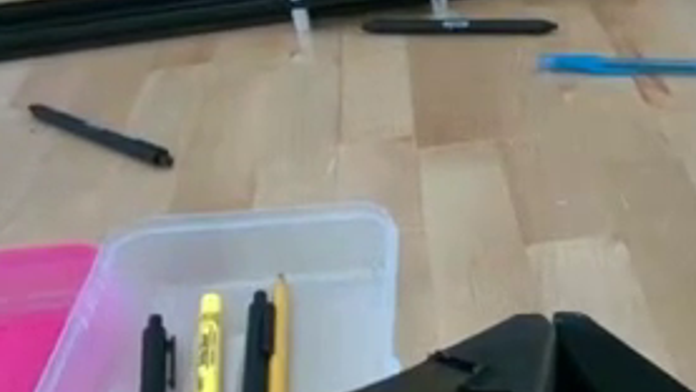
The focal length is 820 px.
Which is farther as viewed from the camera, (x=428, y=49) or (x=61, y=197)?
(x=428, y=49)

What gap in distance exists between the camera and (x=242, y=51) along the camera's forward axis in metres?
0.617

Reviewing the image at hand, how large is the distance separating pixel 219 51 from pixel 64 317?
0.275 meters

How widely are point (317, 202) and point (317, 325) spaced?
0.328 ft

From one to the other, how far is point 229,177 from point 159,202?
0.041 meters

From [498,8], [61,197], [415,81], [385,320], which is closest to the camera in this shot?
[385,320]

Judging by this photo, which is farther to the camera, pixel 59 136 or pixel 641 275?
pixel 59 136

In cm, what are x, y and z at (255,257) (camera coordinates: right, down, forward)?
(-4.2, 2.9, 39.2)

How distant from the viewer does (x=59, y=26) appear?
0.668m

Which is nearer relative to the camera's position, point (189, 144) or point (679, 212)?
point (679, 212)

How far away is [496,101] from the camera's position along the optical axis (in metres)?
0.503

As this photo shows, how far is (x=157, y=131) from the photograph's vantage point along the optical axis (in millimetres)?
544

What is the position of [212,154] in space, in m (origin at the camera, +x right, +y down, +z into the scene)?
(-0.079, -0.025, 0.510)

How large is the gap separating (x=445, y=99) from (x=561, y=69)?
80 millimetres

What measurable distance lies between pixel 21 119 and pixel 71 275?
22.0 centimetres

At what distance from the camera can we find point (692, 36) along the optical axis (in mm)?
525

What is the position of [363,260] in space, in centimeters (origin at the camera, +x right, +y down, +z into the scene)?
(0.8, 3.0, 38.3)

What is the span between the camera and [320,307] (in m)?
0.378

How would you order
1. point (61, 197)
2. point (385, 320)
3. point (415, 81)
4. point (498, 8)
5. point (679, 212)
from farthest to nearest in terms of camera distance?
1. point (498, 8)
2. point (415, 81)
3. point (61, 197)
4. point (679, 212)
5. point (385, 320)

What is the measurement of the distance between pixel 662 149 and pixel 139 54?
0.397 m

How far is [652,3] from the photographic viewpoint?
0.575 metres

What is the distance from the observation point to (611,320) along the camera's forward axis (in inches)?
13.42

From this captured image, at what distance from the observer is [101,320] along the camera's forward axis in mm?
364
